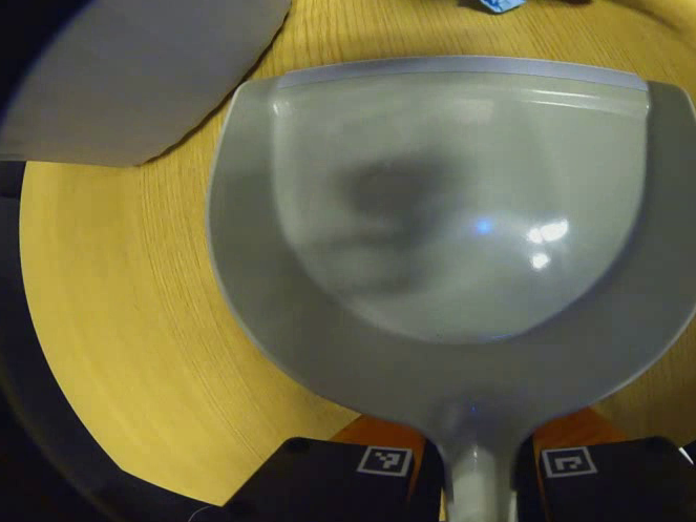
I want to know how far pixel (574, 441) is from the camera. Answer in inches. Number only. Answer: 2.5
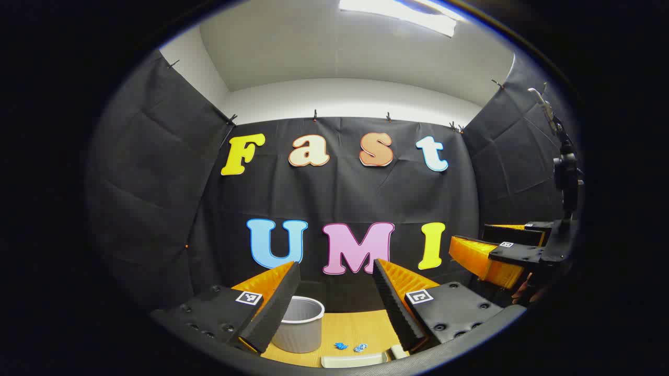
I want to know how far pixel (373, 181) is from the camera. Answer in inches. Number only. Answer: 26.0
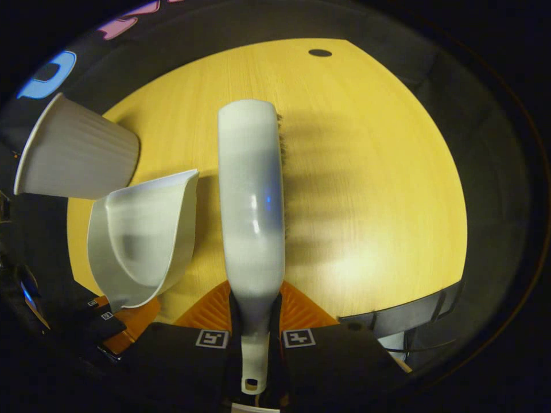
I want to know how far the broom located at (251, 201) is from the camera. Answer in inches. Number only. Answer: 3.7
